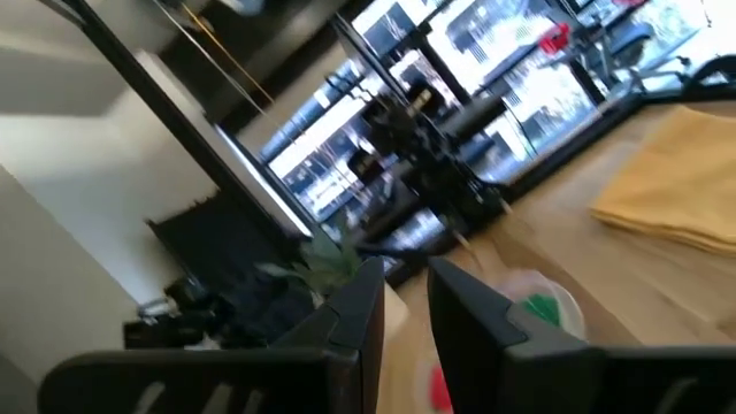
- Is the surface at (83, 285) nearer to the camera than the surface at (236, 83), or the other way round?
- The surface at (83, 285)
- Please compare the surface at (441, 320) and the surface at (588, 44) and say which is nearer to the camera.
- The surface at (441, 320)
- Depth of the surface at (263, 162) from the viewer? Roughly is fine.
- Approximately 369 cm
